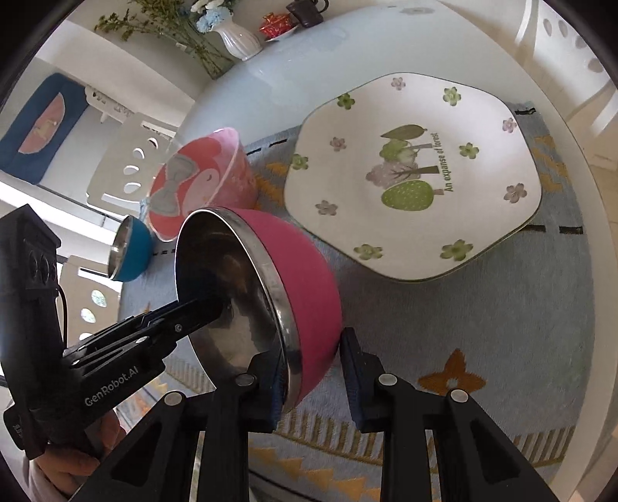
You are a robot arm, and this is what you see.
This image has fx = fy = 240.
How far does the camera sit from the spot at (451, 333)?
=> 13 centimetres or so.
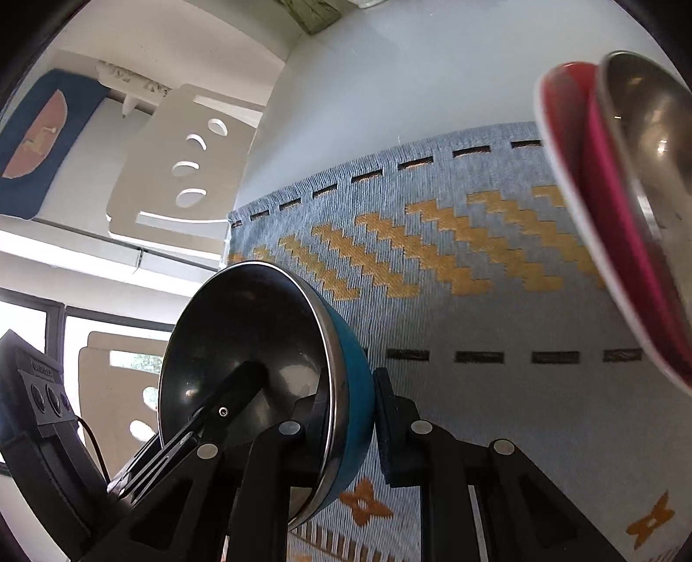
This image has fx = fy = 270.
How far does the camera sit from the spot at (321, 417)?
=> 8 centimetres or so.
